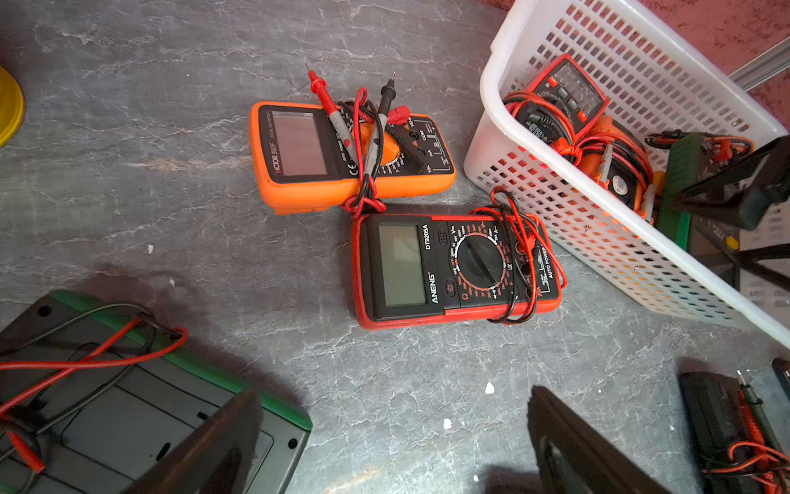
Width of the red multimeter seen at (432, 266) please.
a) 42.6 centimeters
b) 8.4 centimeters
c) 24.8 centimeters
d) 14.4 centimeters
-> b
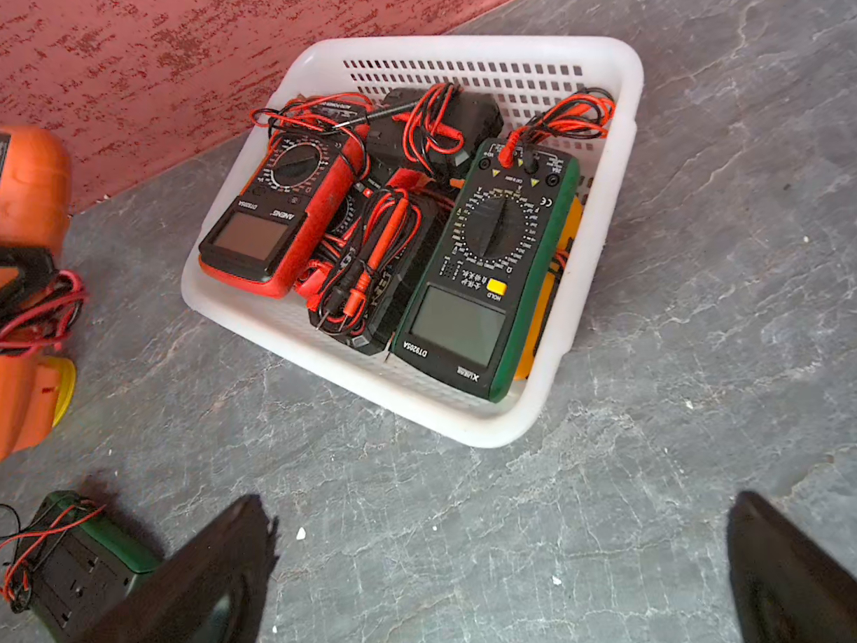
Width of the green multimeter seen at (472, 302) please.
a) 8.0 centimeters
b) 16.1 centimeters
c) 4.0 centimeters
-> a
